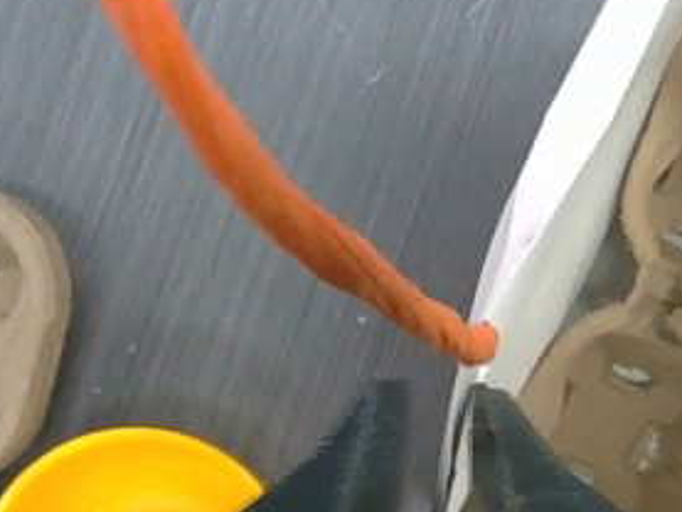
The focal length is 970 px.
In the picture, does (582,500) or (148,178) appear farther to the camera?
(148,178)

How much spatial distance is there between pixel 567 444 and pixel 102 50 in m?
0.241

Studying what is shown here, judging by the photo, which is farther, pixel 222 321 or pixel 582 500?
pixel 222 321

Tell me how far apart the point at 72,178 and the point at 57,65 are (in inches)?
1.81

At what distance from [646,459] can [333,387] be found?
12.5 centimetres

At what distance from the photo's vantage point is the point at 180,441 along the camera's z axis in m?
0.328

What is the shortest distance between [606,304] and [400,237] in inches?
3.42

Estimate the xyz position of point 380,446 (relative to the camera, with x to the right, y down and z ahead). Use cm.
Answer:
(0.5, 2.2, 11.2)

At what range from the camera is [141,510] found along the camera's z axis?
358 millimetres

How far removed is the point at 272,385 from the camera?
38.4cm

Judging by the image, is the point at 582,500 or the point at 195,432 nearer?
the point at 582,500

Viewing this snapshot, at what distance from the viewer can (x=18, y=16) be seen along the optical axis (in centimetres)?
40.6

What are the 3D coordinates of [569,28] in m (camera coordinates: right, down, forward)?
(0.090, -0.090, 0.375)

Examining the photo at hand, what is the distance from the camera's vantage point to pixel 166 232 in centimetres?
39.3

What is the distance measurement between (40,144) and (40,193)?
0.020 metres

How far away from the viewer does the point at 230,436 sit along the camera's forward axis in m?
0.385

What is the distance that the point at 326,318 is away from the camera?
1.255 feet

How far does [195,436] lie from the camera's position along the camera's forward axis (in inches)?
15.22

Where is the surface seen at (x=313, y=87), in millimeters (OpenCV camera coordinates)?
(-10, -66, 388)

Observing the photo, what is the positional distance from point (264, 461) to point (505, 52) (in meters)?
0.186

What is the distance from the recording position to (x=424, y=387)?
375 millimetres
